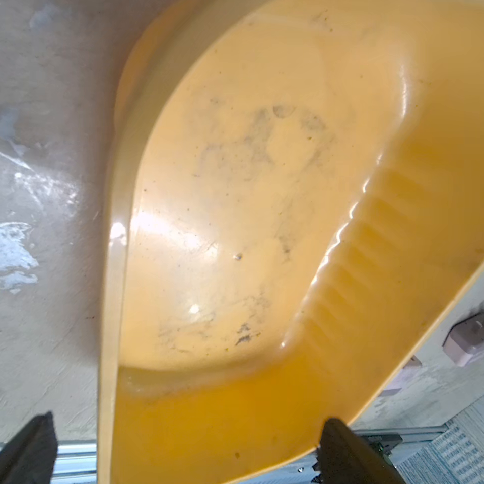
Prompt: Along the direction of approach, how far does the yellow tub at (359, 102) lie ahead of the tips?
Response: 100 mm

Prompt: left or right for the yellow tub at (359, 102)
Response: Right

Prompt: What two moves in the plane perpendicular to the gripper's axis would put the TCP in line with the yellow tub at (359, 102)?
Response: 74 mm to the right; 73 mm up

